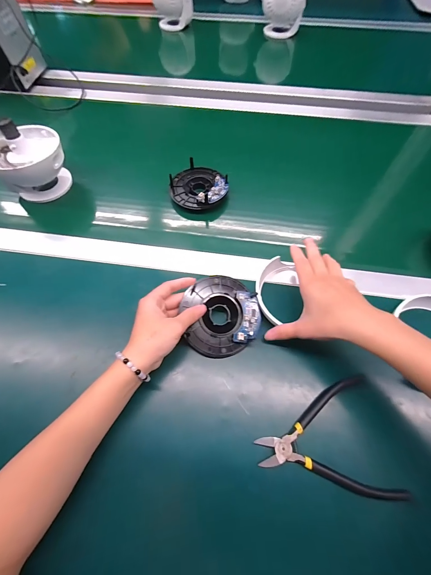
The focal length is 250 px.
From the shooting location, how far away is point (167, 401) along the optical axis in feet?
0.99

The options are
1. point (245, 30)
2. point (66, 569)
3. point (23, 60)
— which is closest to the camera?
point (66, 569)

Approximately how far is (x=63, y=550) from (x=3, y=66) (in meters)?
0.86

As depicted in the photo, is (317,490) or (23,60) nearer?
(317,490)

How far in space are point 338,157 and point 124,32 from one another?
1.28m

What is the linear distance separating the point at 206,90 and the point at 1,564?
0.94m

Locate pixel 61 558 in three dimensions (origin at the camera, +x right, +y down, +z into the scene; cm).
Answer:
(-14.0, 24.5, 23.0)

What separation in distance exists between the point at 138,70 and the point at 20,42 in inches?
42.26

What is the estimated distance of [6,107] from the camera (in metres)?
0.65

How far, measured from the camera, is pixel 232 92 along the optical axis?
71.8 cm

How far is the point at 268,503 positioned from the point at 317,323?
0.19m

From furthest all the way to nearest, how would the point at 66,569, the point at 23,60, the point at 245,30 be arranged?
the point at 245,30 > the point at 23,60 > the point at 66,569

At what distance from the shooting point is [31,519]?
8.51 inches

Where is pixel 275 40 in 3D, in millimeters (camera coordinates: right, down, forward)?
(188, -767, 788)

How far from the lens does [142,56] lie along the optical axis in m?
1.36

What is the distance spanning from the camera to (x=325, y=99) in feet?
2.12

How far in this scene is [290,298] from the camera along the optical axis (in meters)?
0.36

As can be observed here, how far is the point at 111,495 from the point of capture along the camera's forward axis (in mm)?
262

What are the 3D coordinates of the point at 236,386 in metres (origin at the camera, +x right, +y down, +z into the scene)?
(0.025, 0.119, 0.306)

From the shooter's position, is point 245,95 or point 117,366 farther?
point 245,95

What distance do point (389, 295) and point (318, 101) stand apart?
0.57 metres

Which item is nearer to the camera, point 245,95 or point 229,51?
point 245,95

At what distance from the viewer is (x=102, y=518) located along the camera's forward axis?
253 mm
